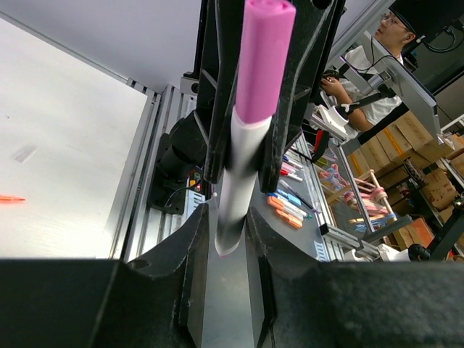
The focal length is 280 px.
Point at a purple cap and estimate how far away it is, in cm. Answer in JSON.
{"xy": [268, 18], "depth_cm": 6.1}
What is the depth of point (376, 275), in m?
0.033
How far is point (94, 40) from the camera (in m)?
0.667
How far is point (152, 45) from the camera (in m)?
0.685
